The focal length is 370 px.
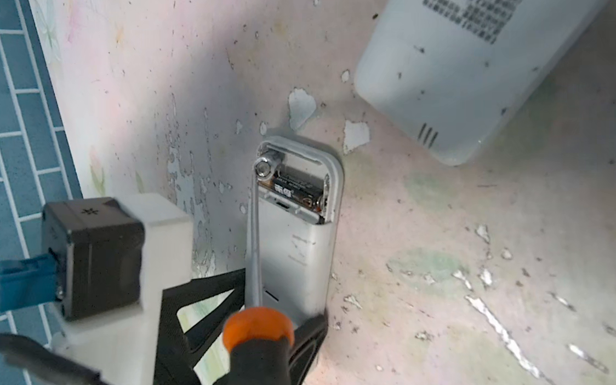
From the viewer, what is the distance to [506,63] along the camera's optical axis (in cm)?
11.6

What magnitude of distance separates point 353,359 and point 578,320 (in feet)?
0.352

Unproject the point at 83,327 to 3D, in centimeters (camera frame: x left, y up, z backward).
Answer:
(7.4, -4.2, -11.2)

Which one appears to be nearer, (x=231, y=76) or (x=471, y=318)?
(x=471, y=318)

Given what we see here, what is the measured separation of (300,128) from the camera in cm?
19.7

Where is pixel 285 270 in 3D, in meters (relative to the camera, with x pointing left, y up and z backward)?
(0.014, -0.040, -0.203)

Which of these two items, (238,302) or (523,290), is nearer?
(523,290)

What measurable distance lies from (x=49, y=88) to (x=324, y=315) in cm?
61.5

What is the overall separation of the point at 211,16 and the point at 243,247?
0.469 ft

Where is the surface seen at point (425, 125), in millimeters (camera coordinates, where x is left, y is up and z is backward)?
(-39, 22, -135)

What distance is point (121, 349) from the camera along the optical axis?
12.6cm

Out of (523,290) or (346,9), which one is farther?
(346,9)

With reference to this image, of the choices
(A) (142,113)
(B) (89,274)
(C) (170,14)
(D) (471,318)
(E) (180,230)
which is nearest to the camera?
(B) (89,274)

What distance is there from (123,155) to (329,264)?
28.5cm

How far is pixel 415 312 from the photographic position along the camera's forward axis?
17.4cm

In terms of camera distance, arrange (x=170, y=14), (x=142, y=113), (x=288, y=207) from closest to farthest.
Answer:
(x=288, y=207) < (x=170, y=14) < (x=142, y=113)

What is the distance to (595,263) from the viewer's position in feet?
0.418

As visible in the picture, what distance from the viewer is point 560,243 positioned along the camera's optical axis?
0.132 meters

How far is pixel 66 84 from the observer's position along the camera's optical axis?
473 mm

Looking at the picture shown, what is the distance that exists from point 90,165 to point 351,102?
434 millimetres

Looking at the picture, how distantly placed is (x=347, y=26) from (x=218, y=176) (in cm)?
13.6

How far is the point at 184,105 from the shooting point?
0.270 meters

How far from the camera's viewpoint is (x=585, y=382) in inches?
5.36
